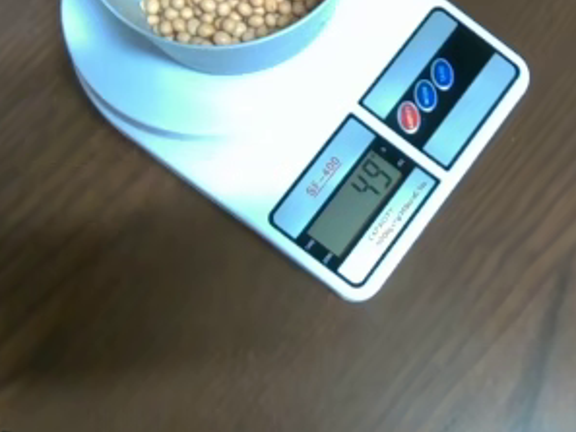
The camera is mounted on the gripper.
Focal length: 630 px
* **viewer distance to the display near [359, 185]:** 11.9 inches
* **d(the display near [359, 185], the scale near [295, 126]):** 1.6 inches
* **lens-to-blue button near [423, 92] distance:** 12.3 inches
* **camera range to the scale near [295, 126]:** 12.1 inches
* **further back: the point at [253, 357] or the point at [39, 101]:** the point at [39, 101]
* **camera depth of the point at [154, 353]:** 12.1 inches
